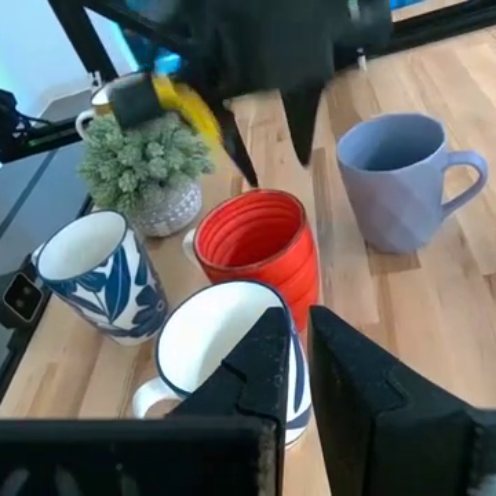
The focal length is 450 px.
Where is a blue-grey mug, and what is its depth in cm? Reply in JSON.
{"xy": [386, 181], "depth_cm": 34.5}
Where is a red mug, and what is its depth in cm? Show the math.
Pixel: (251, 240)
Endpoints: (208, 214), (318, 275)
Span in the image = √((318 − 208)² + (275 − 214)²) = 126 px
Real span ≈ 9.9 cm
Distance = focal length × real span ÷ span in the image = 450 × 9.9 ÷ 126 = 35.4 cm
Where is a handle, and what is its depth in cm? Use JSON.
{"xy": [153, 391], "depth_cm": 26.3}
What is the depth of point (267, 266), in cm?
30.7
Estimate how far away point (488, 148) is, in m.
0.473
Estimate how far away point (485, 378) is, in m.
0.307
